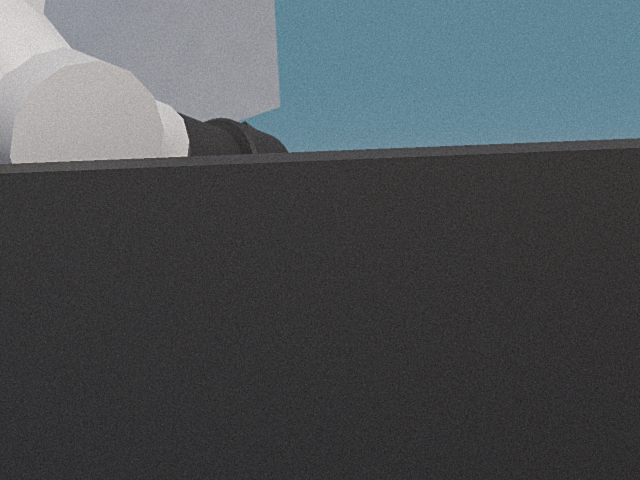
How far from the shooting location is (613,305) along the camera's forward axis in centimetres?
111.6

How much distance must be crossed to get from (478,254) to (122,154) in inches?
8.00

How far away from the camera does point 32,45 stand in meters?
1.19

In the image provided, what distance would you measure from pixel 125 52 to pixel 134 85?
215.70 inches

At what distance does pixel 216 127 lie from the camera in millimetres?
1282

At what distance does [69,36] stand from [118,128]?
5290 mm

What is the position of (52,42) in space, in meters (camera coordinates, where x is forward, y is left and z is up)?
(1.199, 0.145, 0.107)

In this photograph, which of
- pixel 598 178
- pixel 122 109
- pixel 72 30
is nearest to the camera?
pixel 598 178

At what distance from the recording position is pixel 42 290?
3.688 feet

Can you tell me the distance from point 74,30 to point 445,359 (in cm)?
538.5

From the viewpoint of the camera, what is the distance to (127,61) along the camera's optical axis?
6621mm

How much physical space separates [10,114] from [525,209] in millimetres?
272

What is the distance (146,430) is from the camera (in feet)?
3.75

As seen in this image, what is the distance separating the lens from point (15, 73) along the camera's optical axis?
1175 mm

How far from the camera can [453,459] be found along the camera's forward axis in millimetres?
1142

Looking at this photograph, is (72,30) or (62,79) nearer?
(62,79)

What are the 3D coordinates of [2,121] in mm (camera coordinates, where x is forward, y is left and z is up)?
(1159, 166, 62)

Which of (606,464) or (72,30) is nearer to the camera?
(606,464)

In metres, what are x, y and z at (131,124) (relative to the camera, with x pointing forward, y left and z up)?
(1.176, 0.100, 0.061)

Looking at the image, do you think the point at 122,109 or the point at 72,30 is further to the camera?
the point at 72,30

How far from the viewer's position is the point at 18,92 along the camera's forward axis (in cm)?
115.7

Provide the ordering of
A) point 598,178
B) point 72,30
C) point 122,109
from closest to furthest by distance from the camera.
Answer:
1. point 598,178
2. point 122,109
3. point 72,30

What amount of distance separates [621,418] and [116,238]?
0.27 metres
